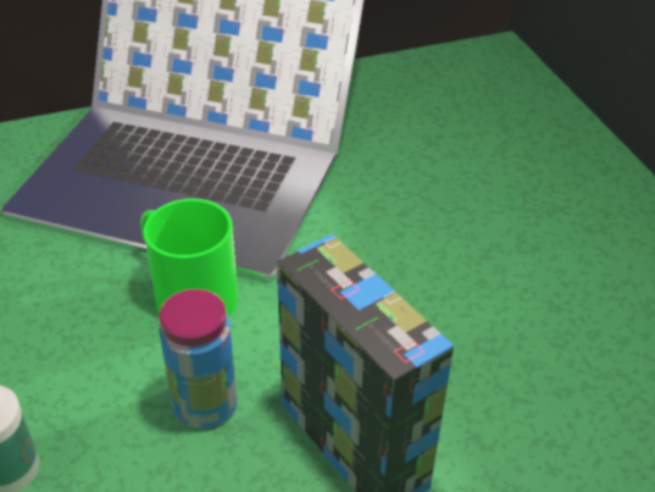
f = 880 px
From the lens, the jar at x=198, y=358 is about 761 millimetres away.
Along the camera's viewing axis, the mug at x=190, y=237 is 951 millimetres out.
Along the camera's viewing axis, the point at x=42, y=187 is 1082 millimetres out.
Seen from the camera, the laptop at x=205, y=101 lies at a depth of 1169 millimetres.
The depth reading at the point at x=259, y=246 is 1007 millimetres.
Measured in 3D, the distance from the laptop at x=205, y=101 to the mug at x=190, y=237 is 285 millimetres.
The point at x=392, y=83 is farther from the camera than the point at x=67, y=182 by 190 millimetres.
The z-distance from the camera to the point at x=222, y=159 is 1125 millimetres.
